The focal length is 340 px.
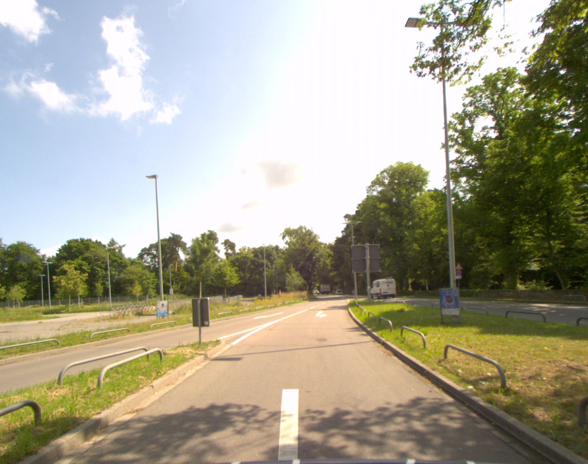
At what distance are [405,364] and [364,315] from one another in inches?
395

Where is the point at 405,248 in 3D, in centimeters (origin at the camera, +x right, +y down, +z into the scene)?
(1716, 269, 5235)

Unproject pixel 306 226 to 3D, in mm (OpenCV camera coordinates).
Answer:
(2996, -883, 78466)

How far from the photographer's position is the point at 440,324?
36.2ft

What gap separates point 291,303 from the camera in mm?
37788

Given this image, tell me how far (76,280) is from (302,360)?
46.7 metres

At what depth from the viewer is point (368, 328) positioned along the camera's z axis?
12118 millimetres

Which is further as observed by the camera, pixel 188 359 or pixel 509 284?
pixel 509 284

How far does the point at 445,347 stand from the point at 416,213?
170 feet

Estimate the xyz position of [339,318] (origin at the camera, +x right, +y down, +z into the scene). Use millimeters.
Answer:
(2468, 4699, 17931)

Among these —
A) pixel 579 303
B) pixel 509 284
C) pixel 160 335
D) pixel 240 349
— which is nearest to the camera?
pixel 240 349

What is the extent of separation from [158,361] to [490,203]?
29490 millimetres

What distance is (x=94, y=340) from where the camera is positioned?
12103mm

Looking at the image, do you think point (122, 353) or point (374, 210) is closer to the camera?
point (122, 353)

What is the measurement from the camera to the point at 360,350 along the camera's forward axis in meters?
8.59

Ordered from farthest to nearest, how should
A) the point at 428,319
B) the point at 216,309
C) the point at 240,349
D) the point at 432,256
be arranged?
the point at 432,256, the point at 216,309, the point at 428,319, the point at 240,349

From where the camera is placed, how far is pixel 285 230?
262 feet

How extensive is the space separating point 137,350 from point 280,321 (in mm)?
8352

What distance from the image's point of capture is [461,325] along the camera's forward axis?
34.1ft

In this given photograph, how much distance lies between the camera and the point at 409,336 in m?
9.34

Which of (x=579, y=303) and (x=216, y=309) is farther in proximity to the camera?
(x=216, y=309)

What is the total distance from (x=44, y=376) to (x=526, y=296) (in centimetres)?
3074

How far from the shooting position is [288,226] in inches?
3197
